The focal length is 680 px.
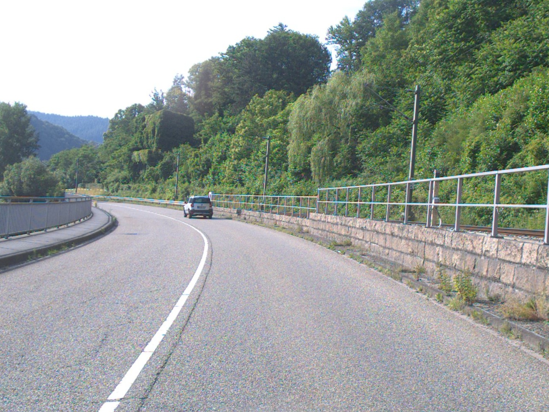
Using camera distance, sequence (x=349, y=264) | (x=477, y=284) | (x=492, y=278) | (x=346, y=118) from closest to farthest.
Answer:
(x=477, y=284), (x=492, y=278), (x=349, y=264), (x=346, y=118)

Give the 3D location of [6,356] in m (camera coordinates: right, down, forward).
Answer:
(-2.54, 1.36, 6.50)

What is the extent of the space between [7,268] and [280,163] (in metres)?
64.1

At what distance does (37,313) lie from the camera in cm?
899

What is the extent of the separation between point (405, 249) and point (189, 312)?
821cm

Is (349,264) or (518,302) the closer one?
(518,302)

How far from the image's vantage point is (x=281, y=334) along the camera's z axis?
25.7 ft

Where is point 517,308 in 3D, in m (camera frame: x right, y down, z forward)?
(3.12, 1.24, 8.56)

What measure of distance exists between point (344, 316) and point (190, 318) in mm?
2035

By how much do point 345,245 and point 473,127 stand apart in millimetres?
20894

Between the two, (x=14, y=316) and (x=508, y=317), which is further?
(x=14, y=316)

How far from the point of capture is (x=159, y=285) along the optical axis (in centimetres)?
1232

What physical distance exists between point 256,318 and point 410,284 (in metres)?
4.74

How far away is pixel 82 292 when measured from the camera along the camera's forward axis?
1115cm

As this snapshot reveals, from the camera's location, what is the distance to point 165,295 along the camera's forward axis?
10.9m

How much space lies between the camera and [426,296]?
11.1 metres

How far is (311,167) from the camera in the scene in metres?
62.0

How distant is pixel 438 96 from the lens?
53982mm

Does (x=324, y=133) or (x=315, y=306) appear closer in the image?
(x=315, y=306)

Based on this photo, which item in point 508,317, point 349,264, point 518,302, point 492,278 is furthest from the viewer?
point 349,264

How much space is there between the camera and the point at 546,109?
31.0 m

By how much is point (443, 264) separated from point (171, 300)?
4661 millimetres

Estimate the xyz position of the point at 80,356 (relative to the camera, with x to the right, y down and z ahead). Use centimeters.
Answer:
(-187, 139, 659)
